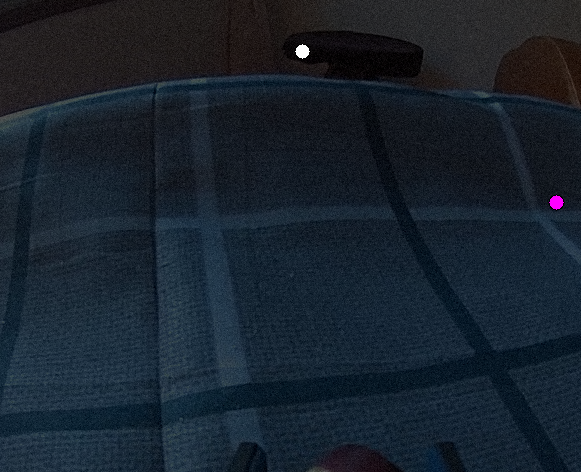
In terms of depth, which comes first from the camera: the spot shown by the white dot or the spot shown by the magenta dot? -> the spot shown by the magenta dot
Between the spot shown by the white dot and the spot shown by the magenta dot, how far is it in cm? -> around 173.8 cm
